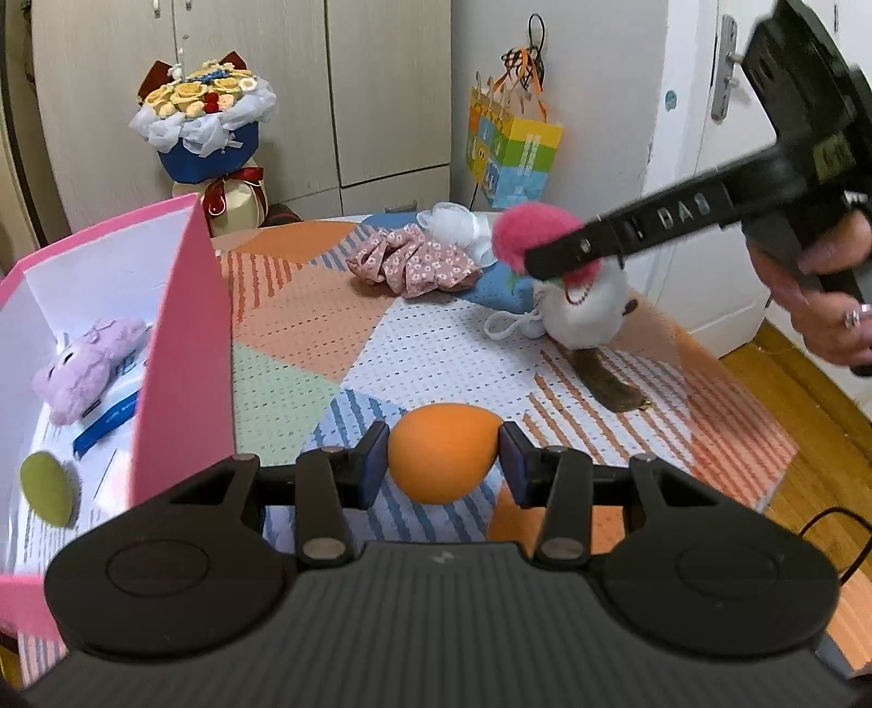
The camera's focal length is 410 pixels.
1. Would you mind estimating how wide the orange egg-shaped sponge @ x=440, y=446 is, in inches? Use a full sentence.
The real width of the orange egg-shaped sponge @ x=440, y=446 is roughly 1.4 inches.
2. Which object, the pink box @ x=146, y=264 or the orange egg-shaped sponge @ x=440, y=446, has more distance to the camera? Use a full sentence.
Measured from the camera, the farther of the pink box @ x=146, y=264 and the orange egg-shaped sponge @ x=440, y=446 is the pink box.
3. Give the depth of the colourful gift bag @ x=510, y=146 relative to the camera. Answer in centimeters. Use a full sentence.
Looking through the camera, the colourful gift bag @ x=510, y=146 is about 68.5 centimeters away.
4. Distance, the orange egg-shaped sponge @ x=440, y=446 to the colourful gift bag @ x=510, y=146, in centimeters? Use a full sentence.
The actual distance between the orange egg-shaped sponge @ x=440, y=446 and the colourful gift bag @ x=510, y=146 is close to 68.7 centimeters.
